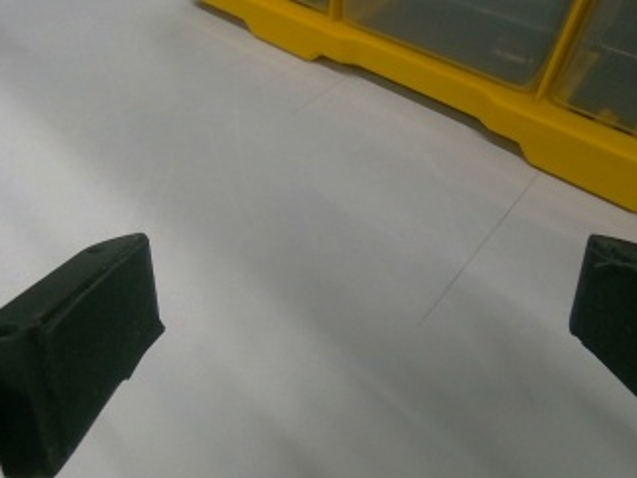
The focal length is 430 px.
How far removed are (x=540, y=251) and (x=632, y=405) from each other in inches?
2.43

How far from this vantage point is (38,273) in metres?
0.17

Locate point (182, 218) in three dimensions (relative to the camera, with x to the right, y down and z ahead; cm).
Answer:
(-5.8, -0.9, 18.4)

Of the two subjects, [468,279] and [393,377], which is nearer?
[393,377]

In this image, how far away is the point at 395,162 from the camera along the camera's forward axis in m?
0.21

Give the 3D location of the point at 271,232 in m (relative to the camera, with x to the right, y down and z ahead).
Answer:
(-0.019, -0.003, 0.180)

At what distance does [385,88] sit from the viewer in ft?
0.81

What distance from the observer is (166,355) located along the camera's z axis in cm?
14.6

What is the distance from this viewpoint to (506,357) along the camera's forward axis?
0.14 metres

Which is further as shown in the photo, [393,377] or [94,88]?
[94,88]

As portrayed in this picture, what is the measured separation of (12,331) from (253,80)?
21.8cm

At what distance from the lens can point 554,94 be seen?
0.19 meters

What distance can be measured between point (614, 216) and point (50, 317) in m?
0.21

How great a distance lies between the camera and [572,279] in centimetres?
16.4

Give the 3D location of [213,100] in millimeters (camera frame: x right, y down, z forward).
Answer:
(-57, -76, 239)

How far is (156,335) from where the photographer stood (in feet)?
0.31

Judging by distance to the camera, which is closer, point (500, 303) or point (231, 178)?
point (500, 303)

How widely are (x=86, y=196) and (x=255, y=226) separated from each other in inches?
3.08

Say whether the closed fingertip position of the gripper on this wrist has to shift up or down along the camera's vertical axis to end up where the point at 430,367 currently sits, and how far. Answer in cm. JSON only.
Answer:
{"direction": "down", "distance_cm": 3.6}

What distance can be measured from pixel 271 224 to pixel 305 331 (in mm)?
52

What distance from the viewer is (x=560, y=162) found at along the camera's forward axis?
191 millimetres

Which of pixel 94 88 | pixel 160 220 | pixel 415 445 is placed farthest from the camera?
pixel 94 88

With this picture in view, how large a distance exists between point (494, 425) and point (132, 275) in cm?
11.4

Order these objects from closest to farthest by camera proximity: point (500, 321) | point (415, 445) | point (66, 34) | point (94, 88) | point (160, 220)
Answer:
point (415, 445), point (500, 321), point (160, 220), point (94, 88), point (66, 34)

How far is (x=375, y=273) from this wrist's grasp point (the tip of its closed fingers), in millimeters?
56

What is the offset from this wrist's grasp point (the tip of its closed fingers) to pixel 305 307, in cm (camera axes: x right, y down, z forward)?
(-1.6, 1.8, 4.5)

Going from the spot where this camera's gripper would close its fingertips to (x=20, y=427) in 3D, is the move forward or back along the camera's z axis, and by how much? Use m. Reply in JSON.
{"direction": "back", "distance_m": 0.053}
